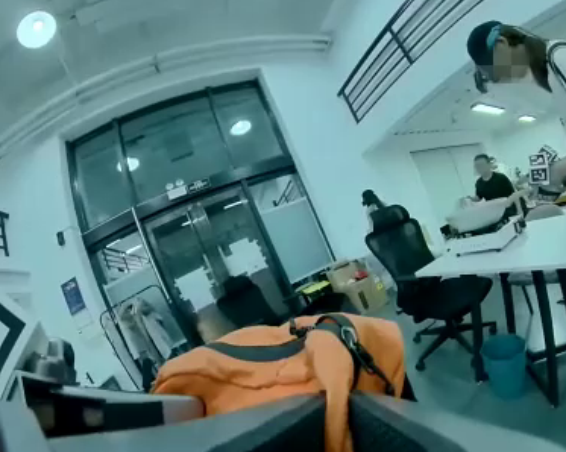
What distance separates point <440, 176> from the camera, in metres? Leave out the unit.
Answer:
4.39
So how far is point <158, 147> from point <320, 219>, in metres? Leave out the unit.
Answer:
2.90
In this image, is point <185, 146> over 3m away from the camera?
Answer:
Yes
Where along the depth axis is point <320, 219>, counting from the camera, in metres? Leave out the unit.
Answer:
3.74
What is the depth value of point <486, 417>, in metres? Leave out the unit.
Answer:
0.54
Estimate depth: point <158, 147>. (Unit: metres) Leave out the unit.
Answer:
3.79
I need to know: is point <205, 211> over 5.7m from the camera?
Answer:
No
Please verify whether the lens is less than 3m from point <238, 153>.
Answer:
No
